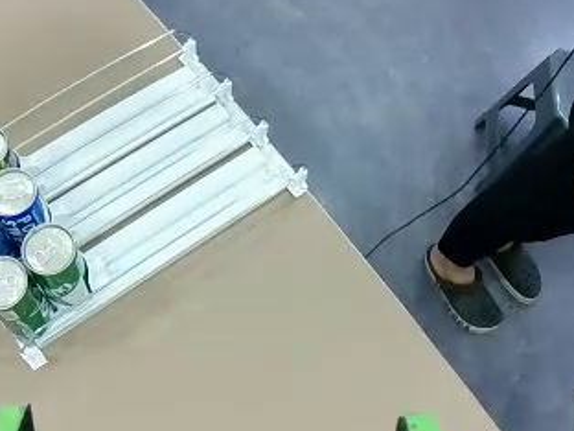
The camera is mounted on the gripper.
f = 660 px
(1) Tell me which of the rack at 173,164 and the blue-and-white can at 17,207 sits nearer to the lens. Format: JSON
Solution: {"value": "blue-and-white can"}
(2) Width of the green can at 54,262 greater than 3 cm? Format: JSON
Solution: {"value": true}
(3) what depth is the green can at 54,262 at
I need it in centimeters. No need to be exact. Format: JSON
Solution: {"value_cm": 60}
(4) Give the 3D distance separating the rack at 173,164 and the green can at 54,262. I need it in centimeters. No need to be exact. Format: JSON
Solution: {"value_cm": 24}
